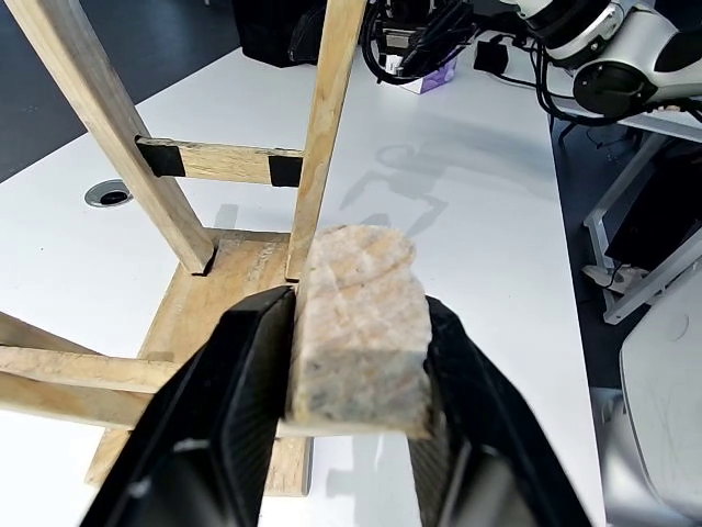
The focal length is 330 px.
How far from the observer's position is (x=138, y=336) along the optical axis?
0.30 meters

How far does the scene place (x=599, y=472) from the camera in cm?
26.1

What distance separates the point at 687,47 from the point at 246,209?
460 millimetres

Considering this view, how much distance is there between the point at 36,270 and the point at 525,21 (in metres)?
0.53

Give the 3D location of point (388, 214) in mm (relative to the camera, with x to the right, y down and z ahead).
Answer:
(47, -88, 430)

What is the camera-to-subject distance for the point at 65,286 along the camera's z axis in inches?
12.74

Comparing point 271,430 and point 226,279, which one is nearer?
point 271,430

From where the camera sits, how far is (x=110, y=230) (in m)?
0.38

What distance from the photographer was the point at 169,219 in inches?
9.92

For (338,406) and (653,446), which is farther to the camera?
(653,446)

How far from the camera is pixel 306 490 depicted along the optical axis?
0.23m

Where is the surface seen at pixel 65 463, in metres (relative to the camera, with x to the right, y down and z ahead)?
(-0.202, 0.128, 0.231)

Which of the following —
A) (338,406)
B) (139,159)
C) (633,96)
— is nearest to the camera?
(338,406)

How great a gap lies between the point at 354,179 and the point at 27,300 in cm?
38.5

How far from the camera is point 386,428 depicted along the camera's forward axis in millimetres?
68

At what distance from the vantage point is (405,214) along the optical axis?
433 mm

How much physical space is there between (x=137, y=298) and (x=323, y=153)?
255mm

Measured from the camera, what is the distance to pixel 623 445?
0.26 metres

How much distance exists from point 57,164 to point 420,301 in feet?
1.88

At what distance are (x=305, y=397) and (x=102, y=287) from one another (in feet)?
1.15

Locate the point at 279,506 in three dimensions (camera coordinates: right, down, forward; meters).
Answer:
(-0.050, 0.152, 0.226)

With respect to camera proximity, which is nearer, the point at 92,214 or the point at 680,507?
the point at 680,507

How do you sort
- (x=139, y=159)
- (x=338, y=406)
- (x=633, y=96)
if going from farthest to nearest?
(x=633, y=96)
(x=139, y=159)
(x=338, y=406)
